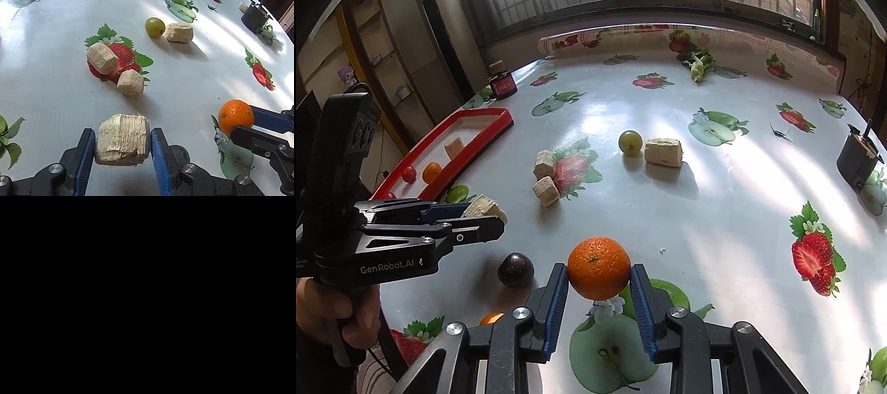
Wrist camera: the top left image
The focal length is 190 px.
### Could you check which is nearer to the camera, the fruit-print table at (59, 57) or the green grape-like fruit at (154, 27)?
The fruit-print table.

### How wide do my fingers need to spread to hold the green grape-like fruit at (154, 27)?
3 cm.

